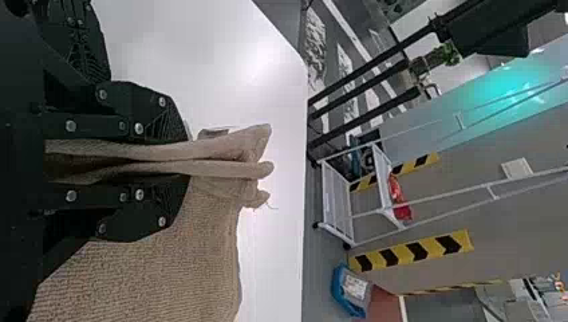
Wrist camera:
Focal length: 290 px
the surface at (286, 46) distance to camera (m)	0.662
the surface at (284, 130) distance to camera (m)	0.517
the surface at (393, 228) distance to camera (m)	1.982
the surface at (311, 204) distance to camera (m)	2.019
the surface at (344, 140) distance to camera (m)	2.845
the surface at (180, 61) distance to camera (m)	0.393
